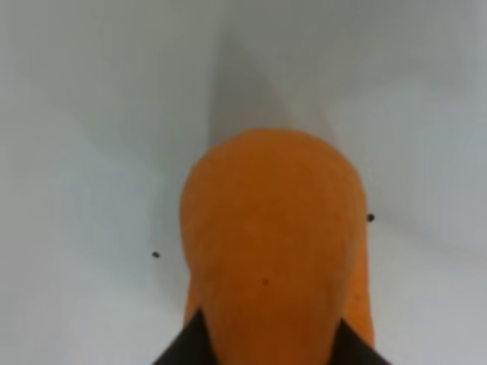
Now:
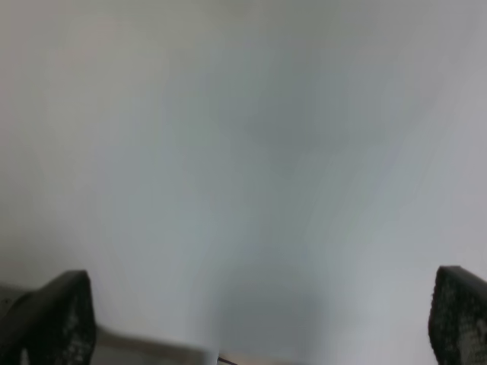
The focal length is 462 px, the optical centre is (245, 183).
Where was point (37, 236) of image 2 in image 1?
out of view
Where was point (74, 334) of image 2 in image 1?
on the gripper
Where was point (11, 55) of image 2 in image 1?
out of view
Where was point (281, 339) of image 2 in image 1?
out of view
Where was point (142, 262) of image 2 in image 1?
out of view
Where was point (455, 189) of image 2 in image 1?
out of view
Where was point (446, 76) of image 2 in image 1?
out of view
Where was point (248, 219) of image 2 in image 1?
out of view
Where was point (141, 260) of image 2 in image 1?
out of view
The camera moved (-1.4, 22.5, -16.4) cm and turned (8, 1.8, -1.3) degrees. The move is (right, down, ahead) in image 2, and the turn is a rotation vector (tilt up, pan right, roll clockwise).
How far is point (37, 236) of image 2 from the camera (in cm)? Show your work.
Same point in image 1: out of view, so can't triangulate
Estimated depth ≈ 35.7 cm
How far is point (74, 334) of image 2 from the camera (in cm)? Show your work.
Same point in image 1: it moves with the camera, so can't triangulate
Estimated depth ≈ 11.1 cm
